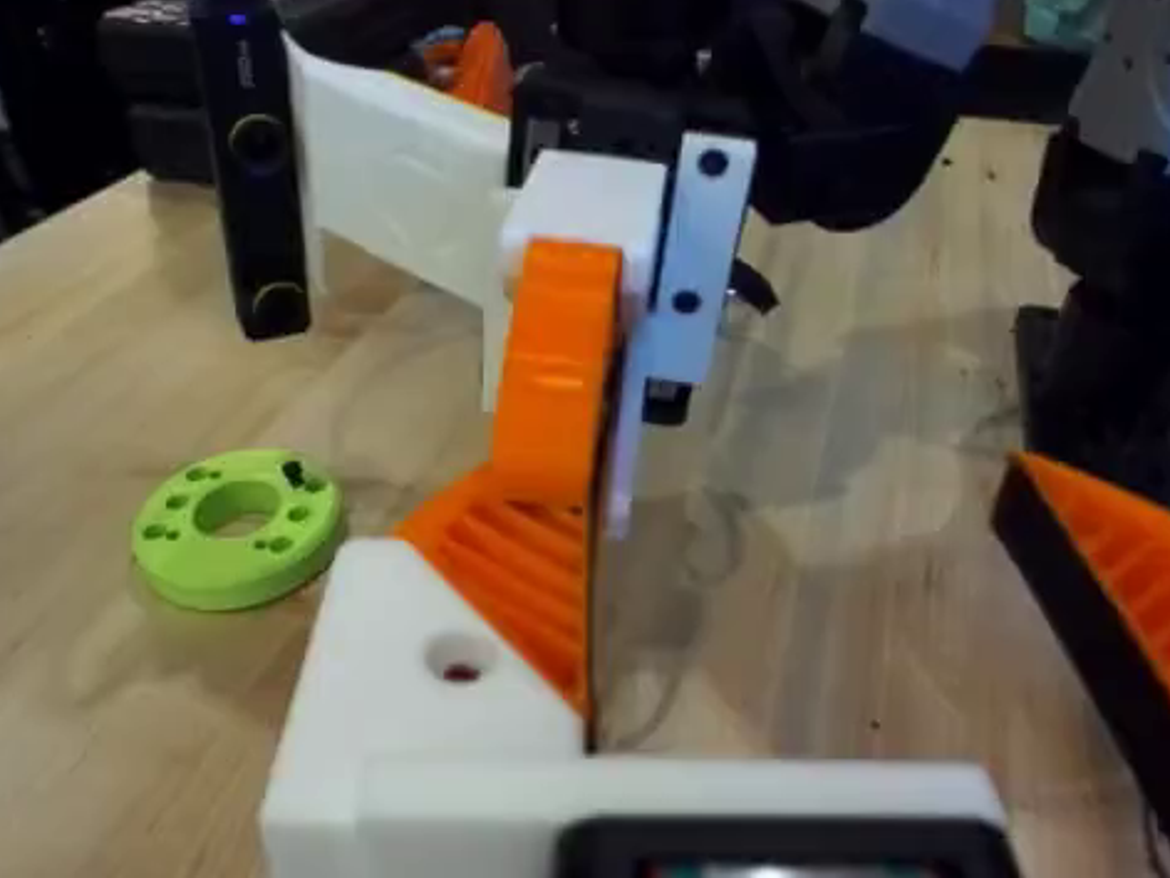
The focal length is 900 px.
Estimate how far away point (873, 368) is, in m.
0.52
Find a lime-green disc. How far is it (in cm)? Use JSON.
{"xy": [239, 532], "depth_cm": 41.3}
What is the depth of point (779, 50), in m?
0.31
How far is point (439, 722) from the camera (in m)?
0.12
